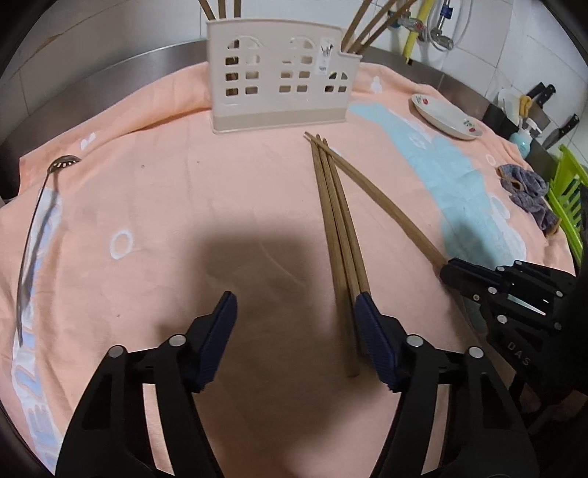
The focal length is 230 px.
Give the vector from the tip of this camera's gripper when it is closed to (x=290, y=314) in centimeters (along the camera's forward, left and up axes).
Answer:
(0.2, 0.3, -1.2)

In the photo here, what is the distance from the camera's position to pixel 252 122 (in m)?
0.248

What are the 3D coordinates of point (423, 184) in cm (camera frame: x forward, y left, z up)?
(23.1, -15.0, 6.3)

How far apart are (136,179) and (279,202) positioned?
152 millimetres

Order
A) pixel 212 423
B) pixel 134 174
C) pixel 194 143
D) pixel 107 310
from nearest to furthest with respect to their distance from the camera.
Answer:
pixel 212 423 → pixel 107 310 → pixel 134 174 → pixel 194 143

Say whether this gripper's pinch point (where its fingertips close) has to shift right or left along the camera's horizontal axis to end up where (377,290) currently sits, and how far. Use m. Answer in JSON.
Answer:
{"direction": "right", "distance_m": 0.057}

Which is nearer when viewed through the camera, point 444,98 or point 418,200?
point 418,200

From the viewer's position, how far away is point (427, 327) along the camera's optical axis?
0.135 metres

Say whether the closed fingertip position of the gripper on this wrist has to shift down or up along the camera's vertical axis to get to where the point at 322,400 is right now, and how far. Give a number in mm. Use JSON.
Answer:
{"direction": "down", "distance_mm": 57}

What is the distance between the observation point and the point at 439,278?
0.522 feet

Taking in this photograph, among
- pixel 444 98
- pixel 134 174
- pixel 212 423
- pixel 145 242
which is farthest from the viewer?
pixel 444 98

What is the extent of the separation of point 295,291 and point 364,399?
83 millimetres

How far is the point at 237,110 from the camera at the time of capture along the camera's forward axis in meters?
0.229

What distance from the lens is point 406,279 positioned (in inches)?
6.14

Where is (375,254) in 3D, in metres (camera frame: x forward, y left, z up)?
(0.166, -0.061, -0.013)

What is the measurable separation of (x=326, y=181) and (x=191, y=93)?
0.762 feet

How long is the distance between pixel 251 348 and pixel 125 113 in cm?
33.4

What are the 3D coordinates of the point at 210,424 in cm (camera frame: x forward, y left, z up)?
(8.7, 4.7, -10.3)

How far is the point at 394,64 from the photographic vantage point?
0.363 metres

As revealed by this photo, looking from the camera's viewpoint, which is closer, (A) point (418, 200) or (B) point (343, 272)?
(B) point (343, 272)

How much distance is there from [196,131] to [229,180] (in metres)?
0.114

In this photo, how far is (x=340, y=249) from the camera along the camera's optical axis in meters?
0.167

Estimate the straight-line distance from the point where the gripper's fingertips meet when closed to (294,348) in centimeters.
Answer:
3.0

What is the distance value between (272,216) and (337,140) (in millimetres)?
151

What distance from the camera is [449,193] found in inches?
9.05

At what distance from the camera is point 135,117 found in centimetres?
21.8
